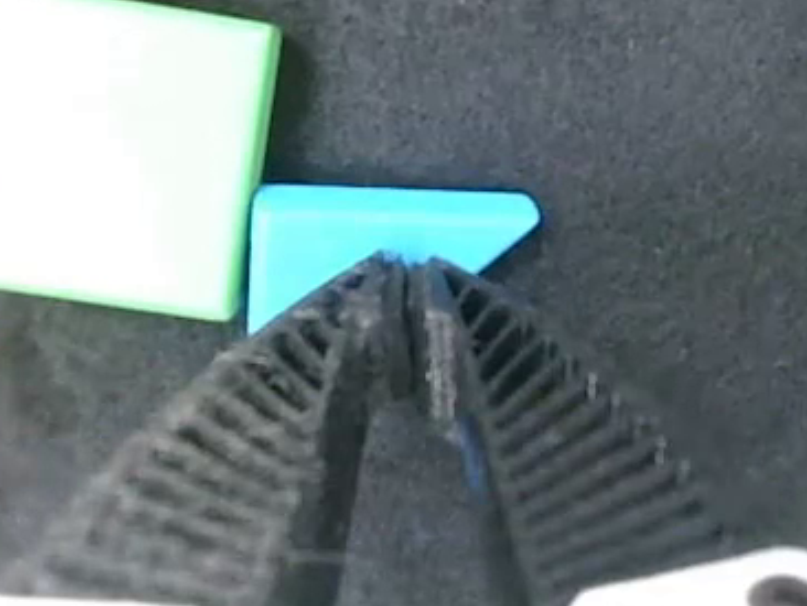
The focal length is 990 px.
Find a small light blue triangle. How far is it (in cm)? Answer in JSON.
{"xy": [373, 243], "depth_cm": 12.3}
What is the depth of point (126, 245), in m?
0.118
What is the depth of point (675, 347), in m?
0.134
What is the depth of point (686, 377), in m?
0.135
